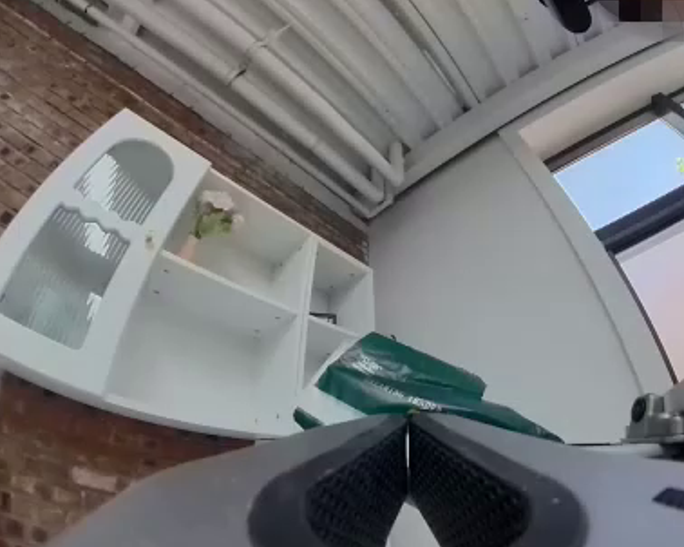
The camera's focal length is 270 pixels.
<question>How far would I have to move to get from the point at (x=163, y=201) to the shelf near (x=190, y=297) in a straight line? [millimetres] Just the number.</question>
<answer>269</answer>
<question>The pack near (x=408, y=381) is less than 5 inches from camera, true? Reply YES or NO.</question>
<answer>NO</answer>
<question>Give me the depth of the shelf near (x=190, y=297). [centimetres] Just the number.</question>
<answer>76.6</answer>
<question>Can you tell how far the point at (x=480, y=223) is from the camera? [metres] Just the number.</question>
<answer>1.273</answer>
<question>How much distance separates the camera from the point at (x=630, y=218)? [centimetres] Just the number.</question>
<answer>88.7</answer>
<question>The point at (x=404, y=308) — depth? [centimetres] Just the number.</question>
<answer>143.7</answer>
